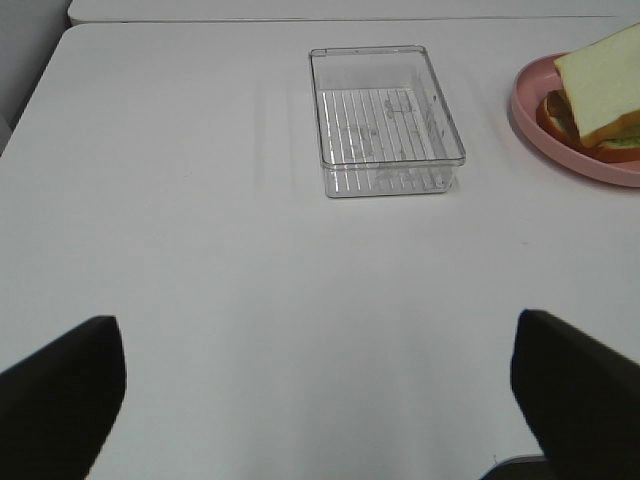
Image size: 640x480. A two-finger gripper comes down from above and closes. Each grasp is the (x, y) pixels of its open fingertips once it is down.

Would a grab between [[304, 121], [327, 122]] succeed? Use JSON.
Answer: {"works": true}

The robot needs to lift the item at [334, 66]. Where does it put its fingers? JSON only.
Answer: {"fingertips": [[414, 126], [460, 125]]}

